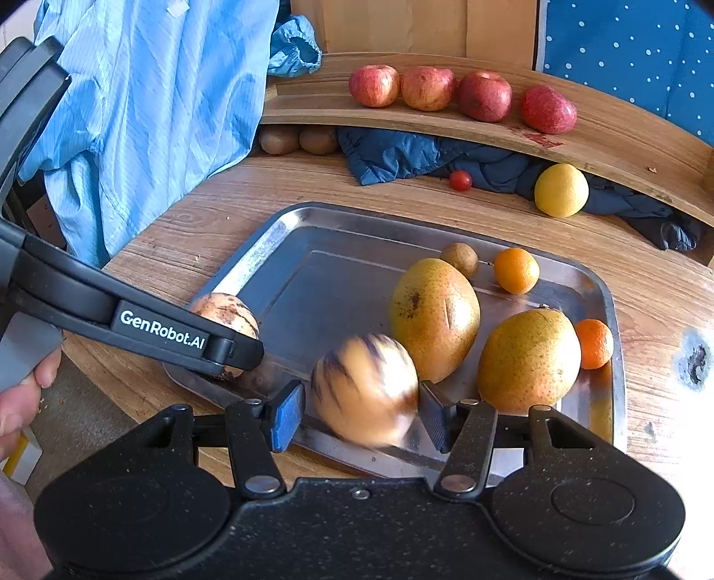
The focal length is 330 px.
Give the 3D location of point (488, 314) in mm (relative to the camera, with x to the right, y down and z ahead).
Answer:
(89, 5, 221)

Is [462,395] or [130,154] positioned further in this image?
[130,154]

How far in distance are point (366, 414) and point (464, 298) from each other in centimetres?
8.5

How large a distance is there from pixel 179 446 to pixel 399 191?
327 millimetres

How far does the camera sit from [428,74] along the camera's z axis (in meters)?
0.30

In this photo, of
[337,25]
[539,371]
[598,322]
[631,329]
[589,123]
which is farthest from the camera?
[337,25]

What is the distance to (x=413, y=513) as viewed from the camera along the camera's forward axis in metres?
0.05

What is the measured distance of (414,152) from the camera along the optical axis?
0.33 meters

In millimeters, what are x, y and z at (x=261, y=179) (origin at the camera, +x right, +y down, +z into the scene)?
(-122, -159, 379)

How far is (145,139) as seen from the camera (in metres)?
0.29

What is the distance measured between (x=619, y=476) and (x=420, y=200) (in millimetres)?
316

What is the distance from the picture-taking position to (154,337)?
0.309 feet

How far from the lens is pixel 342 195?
0.34 meters

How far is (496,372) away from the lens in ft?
0.51

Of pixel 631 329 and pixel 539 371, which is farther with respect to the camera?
pixel 631 329

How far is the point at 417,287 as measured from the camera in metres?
0.17

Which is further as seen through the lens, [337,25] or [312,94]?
[312,94]

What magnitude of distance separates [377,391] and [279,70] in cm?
44.3

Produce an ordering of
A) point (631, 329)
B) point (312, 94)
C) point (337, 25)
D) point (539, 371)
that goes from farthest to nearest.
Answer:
point (312, 94)
point (337, 25)
point (631, 329)
point (539, 371)

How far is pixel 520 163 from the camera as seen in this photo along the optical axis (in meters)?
0.31

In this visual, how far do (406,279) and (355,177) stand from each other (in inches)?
8.97

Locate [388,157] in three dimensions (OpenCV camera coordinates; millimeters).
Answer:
(32, -167, 343)

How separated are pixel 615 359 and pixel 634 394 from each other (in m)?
0.03
